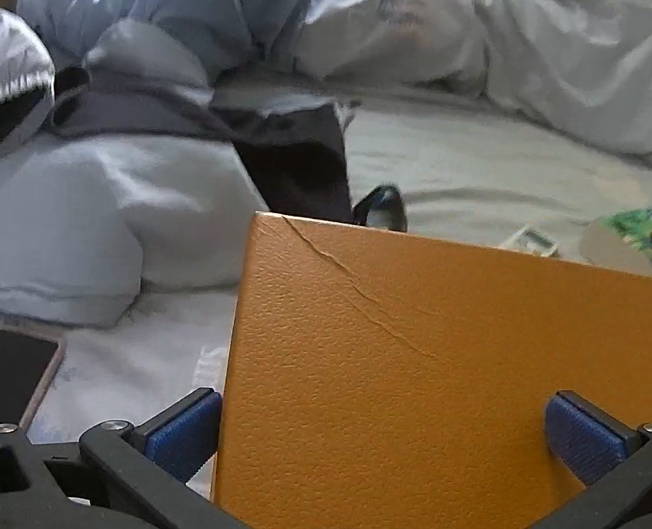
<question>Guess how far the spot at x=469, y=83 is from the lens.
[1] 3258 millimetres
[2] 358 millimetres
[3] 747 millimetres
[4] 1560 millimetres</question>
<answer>[3] 747 millimetres</answer>
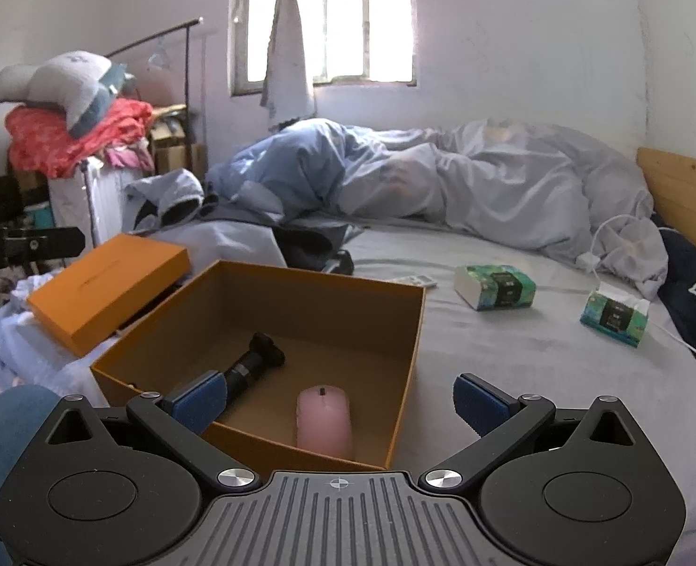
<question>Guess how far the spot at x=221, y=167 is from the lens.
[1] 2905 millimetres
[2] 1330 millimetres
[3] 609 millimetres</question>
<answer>[2] 1330 millimetres</answer>
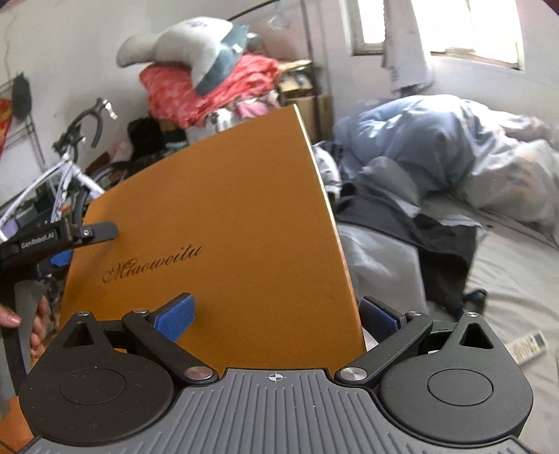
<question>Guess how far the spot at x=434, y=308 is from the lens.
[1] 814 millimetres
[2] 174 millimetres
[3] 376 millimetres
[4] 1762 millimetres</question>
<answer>[3] 376 millimetres</answer>
